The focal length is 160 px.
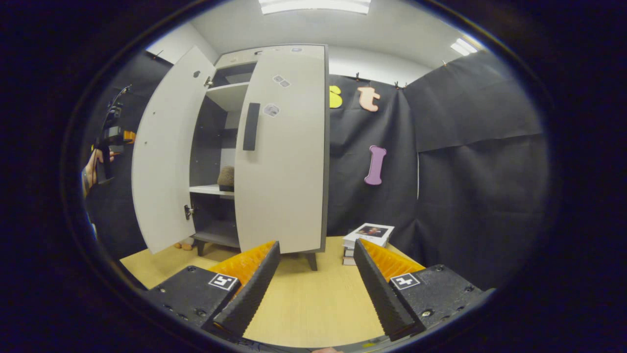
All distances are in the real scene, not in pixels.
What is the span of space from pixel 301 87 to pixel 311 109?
105mm

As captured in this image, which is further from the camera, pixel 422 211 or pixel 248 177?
pixel 422 211

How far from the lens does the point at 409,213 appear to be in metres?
1.010

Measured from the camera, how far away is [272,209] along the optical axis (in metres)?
0.439

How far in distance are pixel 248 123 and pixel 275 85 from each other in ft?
0.586

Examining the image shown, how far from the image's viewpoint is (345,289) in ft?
1.245

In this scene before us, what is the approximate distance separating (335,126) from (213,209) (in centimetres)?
92.9

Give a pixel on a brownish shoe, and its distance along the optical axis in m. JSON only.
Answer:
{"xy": [226, 177], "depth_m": 0.413}

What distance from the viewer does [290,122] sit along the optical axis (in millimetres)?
432

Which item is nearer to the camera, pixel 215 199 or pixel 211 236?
pixel 211 236

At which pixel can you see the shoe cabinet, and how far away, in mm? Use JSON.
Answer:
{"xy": [274, 147], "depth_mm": 426}

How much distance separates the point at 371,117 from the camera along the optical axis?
3.313ft

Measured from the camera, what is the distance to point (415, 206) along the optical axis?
1001 mm

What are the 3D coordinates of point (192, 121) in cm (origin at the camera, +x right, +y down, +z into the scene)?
(-45.9, -25.1, 41.8)

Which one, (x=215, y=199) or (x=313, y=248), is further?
(x=215, y=199)

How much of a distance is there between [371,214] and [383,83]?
1.223 meters

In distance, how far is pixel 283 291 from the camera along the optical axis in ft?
1.165

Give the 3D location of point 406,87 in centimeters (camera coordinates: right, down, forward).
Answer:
(78.7, -89.9, 92.8)

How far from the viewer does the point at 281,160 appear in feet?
1.428
